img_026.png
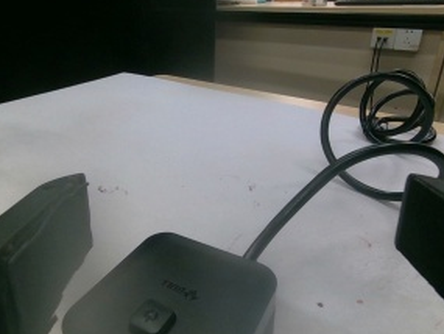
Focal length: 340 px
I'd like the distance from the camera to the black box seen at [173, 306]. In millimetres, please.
115mm.

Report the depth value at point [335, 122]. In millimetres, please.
420mm.

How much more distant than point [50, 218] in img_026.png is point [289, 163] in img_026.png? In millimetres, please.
258mm.

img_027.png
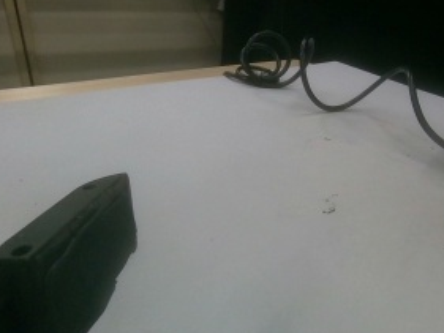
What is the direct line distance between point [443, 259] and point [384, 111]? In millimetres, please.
284mm.

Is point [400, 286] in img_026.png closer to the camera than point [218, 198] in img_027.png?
Yes.

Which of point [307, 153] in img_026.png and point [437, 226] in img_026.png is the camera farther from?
Point [307, 153] in img_026.png.

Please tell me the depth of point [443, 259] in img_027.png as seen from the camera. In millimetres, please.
219mm.

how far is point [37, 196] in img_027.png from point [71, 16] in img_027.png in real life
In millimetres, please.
1324mm.

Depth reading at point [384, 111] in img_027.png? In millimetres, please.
454mm.

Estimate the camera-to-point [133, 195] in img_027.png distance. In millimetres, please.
258mm.

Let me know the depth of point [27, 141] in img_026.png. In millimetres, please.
394mm.

